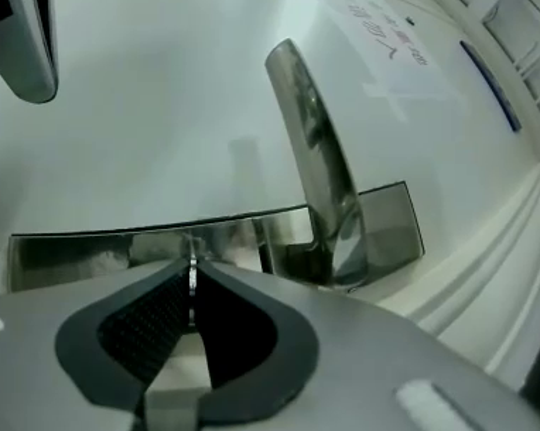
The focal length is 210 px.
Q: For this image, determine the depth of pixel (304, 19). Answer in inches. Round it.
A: It's 9 inches away.
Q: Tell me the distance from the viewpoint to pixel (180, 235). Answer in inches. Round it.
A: The depth is 5 inches.
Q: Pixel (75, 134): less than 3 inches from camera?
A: no
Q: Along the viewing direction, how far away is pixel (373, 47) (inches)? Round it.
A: Roughly 10 inches from the viewpoint.
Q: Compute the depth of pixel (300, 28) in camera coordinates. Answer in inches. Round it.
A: I'd estimate 8 inches.
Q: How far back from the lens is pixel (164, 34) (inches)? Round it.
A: Approximately 6 inches.
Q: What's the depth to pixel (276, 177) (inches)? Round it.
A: Roughly 6 inches from the viewpoint.
